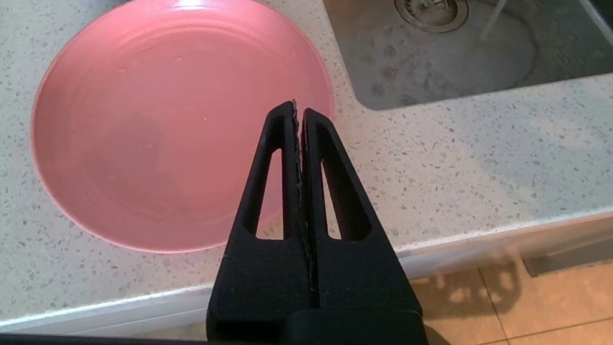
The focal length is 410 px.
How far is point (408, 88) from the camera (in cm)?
58.1
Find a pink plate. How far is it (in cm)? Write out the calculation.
Pixel: (169, 78)
Edges: (78, 223), (261, 3)
Size in the image = sqrt((261 - 78)^2 + (223 - 3)^2) = 286 px
Real size: about 20.5 cm
Distance from the camera = focal length * real size / size in the image = 410 * 20.5 / 286 = 29.4 cm
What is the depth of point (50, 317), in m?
0.244
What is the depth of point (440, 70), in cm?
59.7
